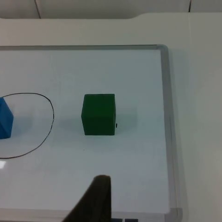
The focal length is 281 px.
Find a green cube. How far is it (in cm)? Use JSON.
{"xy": [99, 114], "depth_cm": 42.2}
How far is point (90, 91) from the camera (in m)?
0.529
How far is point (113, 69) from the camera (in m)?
0.567
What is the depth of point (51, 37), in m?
0.659
